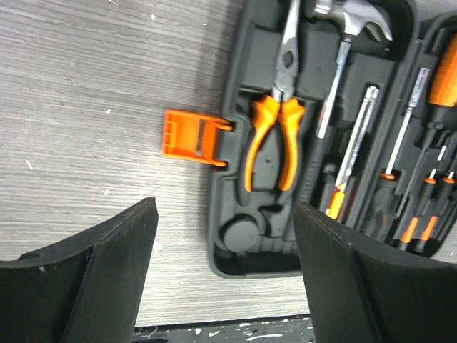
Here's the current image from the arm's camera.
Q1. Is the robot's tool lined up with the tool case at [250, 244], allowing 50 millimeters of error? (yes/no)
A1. No

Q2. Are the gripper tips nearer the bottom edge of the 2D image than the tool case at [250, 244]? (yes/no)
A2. No.

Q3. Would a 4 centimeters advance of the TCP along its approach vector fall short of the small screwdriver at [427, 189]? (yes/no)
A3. Yes

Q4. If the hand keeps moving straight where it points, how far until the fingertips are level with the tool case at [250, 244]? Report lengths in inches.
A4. Roughly 1.3 inches.

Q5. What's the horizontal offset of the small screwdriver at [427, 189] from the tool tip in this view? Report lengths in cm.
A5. From here, 21.5 centimeters right.

